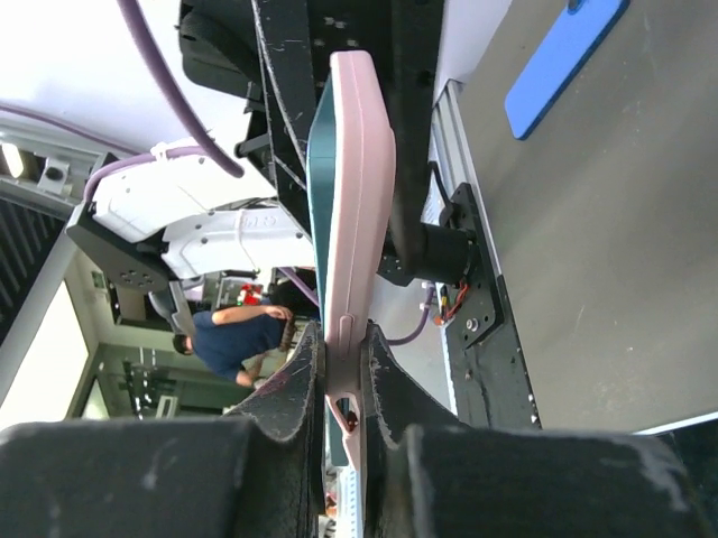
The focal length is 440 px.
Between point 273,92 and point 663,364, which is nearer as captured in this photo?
point 273,92

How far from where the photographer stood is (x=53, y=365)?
3.953m

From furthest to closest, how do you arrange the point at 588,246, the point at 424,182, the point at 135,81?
the point at 135,81 → the point at 588,246 → the point at 424,182

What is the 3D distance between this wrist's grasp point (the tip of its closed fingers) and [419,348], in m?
0.460

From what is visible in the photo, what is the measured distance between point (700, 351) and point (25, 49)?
83.0 cm

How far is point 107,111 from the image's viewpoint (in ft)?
2.274

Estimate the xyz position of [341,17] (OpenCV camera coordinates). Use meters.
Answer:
(-0.007, -0.105, 0.179)

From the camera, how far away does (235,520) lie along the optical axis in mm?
30

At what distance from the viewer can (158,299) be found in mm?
680

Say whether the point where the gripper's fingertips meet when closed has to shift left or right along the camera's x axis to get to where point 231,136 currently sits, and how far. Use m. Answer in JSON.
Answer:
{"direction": "left", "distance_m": 0.097}

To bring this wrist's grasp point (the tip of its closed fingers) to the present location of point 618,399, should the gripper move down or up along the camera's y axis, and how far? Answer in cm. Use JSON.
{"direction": "down", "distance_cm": 6.3}

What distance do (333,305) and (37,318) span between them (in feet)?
14.489

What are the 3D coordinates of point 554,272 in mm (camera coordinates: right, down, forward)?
(164, 0, 367)

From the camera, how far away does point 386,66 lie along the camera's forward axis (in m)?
0.188

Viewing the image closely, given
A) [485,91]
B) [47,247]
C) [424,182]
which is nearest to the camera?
[424,182]

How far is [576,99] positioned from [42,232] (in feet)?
14.978

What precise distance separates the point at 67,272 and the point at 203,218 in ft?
15.135

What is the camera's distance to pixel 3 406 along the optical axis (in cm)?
340.4

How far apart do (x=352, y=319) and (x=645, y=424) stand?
0.807 feet

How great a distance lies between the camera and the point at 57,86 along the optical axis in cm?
65.6

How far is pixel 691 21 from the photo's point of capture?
0.281 m

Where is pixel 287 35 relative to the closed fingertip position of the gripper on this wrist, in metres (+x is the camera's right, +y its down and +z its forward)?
(-0.025, -0.115, 0.026)

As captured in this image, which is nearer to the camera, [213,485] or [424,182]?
[213,485]

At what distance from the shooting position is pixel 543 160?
15.99 inches

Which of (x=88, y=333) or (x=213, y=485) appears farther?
(x=88, y=333)

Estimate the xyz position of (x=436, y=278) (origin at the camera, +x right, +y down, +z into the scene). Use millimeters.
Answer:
(86, 6, 483)

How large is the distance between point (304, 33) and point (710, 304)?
0.829ft
